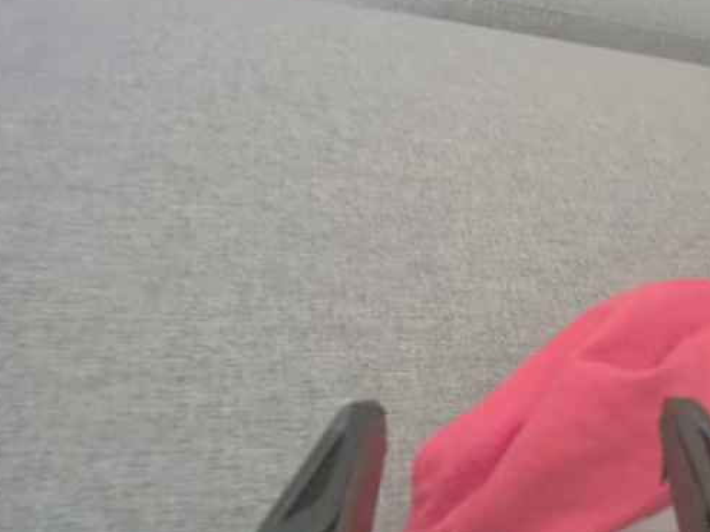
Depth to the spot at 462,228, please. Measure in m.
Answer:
0.224 m
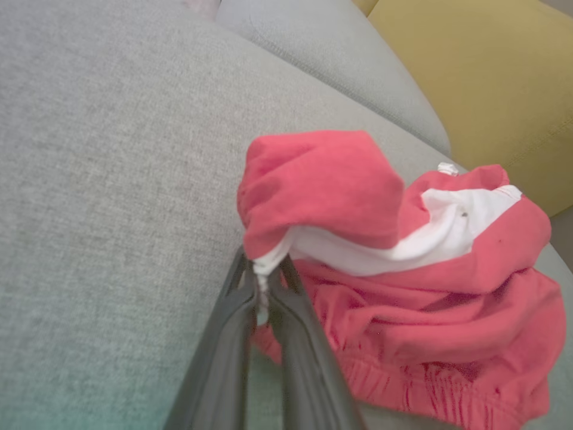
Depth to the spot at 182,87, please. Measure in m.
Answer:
0.173 m
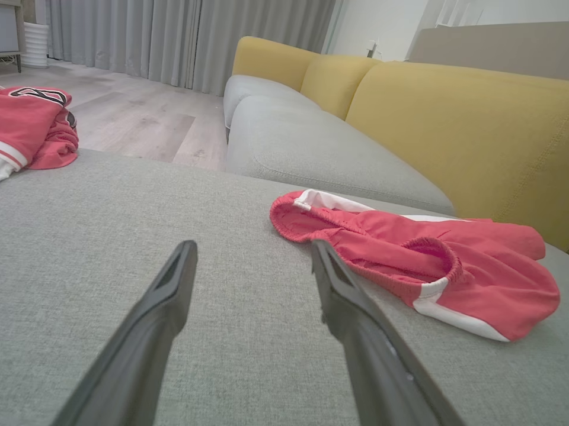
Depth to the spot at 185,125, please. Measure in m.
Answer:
1.966 m
